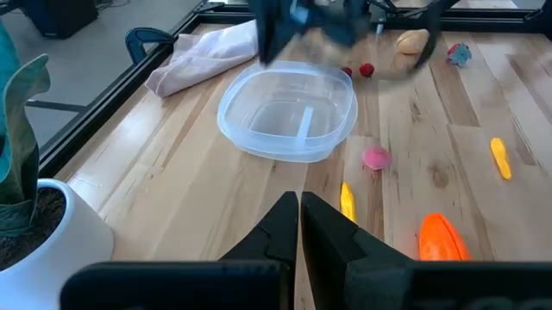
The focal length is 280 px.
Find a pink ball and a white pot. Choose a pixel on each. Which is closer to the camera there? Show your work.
Pink ball: at (375, 157), depth ≈ 34.3 cm
White pot: at (34, 216), depth ≈ 22.0 cm
Compare the depths: 22.0 < 34.3
Closer to the camera: white pot
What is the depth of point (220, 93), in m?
0.463
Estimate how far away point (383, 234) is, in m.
0.278
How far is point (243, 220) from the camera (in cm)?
29.9
